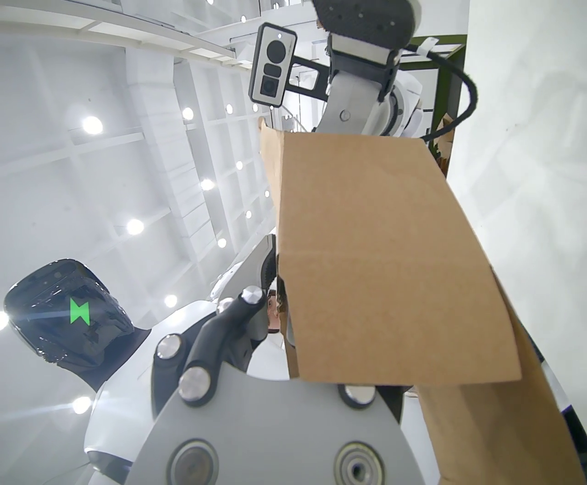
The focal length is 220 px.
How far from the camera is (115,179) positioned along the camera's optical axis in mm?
3451

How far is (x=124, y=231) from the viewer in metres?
3.601

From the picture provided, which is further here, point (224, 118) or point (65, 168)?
point (224, 118)

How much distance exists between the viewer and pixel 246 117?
5.554m

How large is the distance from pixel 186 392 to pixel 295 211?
6.3cm

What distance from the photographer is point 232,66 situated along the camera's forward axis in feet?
15.169

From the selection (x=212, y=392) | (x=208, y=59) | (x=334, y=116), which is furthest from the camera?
(x=208, y=59)

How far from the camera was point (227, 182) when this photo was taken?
5192 mm

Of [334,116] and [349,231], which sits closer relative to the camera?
[349,231]

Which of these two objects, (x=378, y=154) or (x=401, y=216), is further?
(x=378, y=154)

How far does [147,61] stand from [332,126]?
15.675 ft

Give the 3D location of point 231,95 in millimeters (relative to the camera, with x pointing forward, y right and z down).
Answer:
(5020, -1452, -3086)

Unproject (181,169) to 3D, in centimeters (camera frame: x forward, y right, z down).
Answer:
(412.7, -213.8, -112.8)

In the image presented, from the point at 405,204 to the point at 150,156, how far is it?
4739 mm

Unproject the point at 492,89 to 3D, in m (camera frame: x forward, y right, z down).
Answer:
(0.335, 0.331, -0.228)

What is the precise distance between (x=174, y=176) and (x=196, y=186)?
521mm

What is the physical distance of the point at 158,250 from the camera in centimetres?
401.2

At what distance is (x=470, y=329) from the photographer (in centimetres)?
6.1

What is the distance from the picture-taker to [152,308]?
384.4 centimetres

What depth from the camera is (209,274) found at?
16.015ft

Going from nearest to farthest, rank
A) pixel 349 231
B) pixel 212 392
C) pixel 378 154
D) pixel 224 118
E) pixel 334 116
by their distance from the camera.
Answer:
1. pixel 212 392
2. pixel 349 231
3. pixel 378 154
4. pixel 334 116
5. pixel 224 118

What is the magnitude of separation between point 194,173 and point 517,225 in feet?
15.891

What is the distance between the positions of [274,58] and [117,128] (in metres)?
4.671
